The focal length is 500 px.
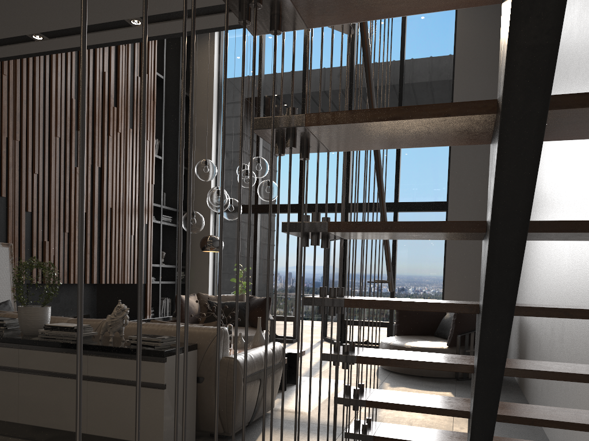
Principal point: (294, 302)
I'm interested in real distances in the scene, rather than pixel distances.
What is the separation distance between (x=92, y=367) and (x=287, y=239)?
244cm

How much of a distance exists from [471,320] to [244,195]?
512cm

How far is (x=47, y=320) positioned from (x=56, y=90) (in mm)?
3903

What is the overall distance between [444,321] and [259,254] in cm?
392

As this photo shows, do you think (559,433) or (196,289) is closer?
(559,433)

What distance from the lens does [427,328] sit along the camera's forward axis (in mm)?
7186

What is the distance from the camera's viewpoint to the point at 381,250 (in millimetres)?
8746

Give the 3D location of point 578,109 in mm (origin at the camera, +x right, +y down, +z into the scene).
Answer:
(563, -383, 999)

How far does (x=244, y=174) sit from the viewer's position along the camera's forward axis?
16.4ft

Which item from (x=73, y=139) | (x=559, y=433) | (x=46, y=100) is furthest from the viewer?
(x=73, y=139)

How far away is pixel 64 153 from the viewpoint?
6.34 m

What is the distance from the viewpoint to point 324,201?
904 centimetres

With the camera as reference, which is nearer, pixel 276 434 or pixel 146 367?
pixel 146 367

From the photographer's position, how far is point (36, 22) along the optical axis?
3.01 m

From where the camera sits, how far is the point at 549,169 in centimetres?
447

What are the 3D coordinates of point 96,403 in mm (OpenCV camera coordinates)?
(-1271, 655, 3239)

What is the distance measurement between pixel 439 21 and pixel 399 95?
133 cm

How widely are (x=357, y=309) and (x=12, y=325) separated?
612cm

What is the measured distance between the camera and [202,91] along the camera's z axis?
9.43m

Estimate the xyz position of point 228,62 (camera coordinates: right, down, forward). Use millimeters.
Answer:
(-1248, -4557, 9542)

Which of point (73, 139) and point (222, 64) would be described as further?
point (222, 64)

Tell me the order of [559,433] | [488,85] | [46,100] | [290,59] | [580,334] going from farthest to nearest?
1. [290,59]
2. [488,85]
3. [46,100]
4. [559,433]
5. [580,334]

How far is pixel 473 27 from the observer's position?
25.9ft
